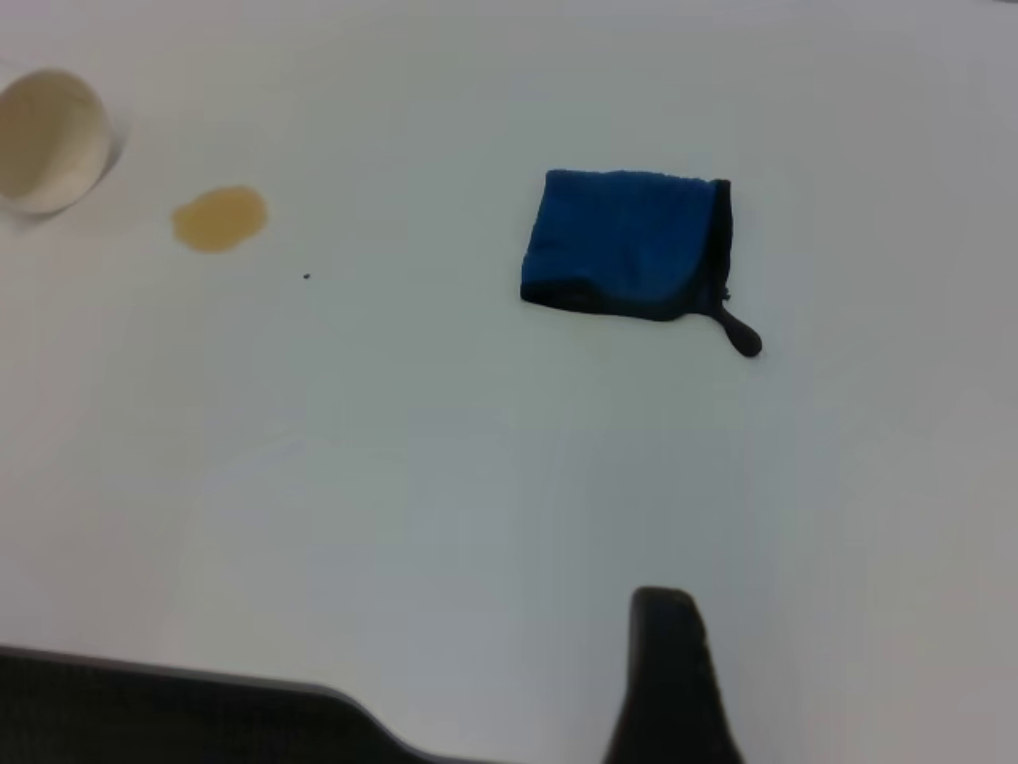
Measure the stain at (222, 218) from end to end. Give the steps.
Real span ≈ 5.7 cm
Opposite edges: (180, 239), (262, 199)
Span in pixels = sqrt((262 - 180)^2 + (239 - 199)^2) = 91 px
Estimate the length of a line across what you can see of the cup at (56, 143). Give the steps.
Real span ≈ 8.9 cm
Opposite edges: (56, 69), (56, 210)
Span in pixels = 210 - 69 = 141 px
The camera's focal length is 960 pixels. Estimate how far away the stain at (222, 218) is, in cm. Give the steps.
Distance = focal length * real span / span in pixels = 960 * 5.7 / 91 = 60.1 cm
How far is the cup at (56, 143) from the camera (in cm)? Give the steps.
Distance = focal length * real span / span in pixels = 960 * 8.9 / 141 = 60.6 cm
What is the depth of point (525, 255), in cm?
59.4
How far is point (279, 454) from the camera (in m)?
0.533
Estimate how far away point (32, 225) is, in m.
0.620
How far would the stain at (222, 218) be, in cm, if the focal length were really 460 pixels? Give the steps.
Distance = focal length * real span / span in pixels = 460 * 5.7 / 91 = 28.8 cm
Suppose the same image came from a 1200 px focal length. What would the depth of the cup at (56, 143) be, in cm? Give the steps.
Distance = focal length * real span / span in pixels = 1200 * 8.9 / 141 = 75.7 cm
